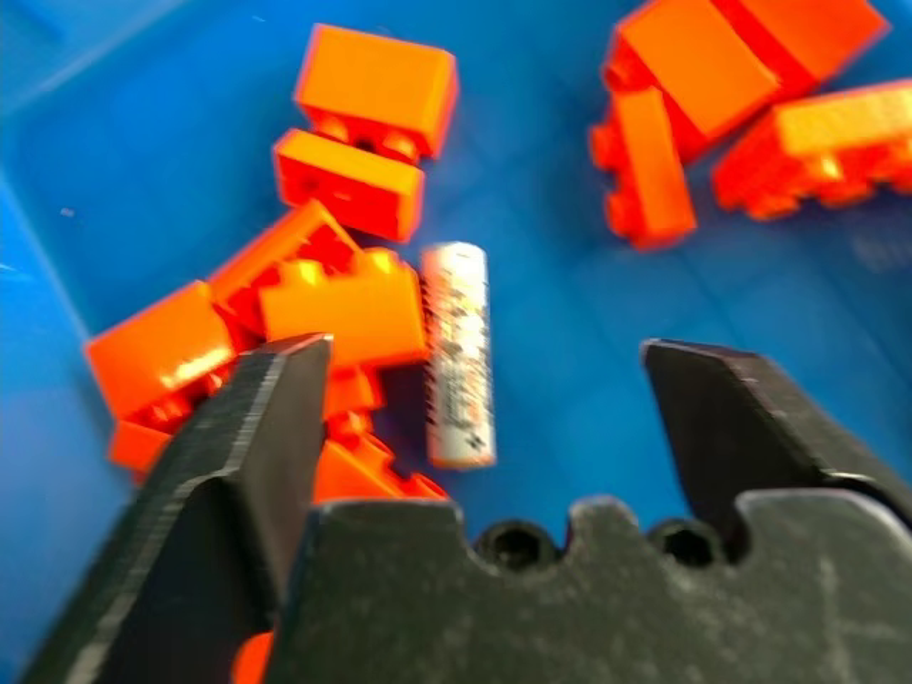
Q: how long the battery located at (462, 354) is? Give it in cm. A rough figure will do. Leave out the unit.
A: 5
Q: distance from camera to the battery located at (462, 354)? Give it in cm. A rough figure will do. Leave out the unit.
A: 12
